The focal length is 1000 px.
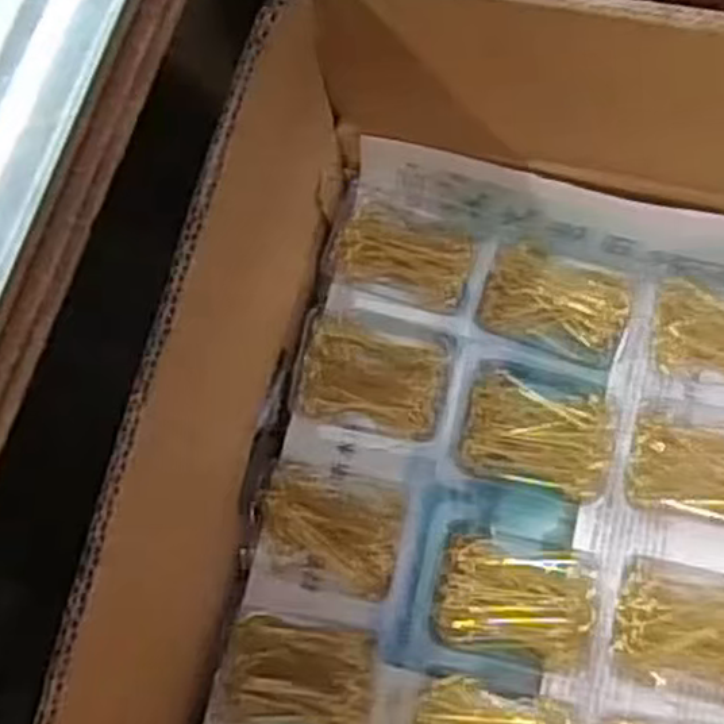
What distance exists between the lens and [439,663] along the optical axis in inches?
19.59

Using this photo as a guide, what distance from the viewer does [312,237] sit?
0.516 m

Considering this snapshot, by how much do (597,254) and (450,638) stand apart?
208 mm

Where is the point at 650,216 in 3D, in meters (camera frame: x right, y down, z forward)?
(0.150, -0.076, 0.506)

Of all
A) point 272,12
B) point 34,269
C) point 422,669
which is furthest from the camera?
point 422,669

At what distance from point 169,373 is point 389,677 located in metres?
0.216

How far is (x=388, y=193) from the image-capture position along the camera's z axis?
0.542 meters

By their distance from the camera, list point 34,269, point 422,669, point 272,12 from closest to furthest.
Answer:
point 34,269 → point 272,12 → point 422,669

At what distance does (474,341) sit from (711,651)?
183mm

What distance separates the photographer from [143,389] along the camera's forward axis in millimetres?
326

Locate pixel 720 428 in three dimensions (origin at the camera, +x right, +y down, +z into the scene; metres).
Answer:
(0.181, 0.033, 0.501)

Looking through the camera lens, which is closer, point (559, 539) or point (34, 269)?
point (34, 269)

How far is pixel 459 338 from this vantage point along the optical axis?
50.3 cm

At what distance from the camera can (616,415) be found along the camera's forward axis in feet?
1.642

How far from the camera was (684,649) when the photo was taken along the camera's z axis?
0.470 metres

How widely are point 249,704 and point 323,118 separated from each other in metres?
0.283

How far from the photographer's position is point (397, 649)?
1.625ft

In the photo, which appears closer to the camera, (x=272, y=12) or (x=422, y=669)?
(x=272, y=12)

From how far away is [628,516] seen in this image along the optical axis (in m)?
0.500

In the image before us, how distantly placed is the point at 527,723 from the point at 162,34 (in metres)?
0.348

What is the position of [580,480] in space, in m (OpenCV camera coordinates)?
(0.110, 0.058, 0.504)
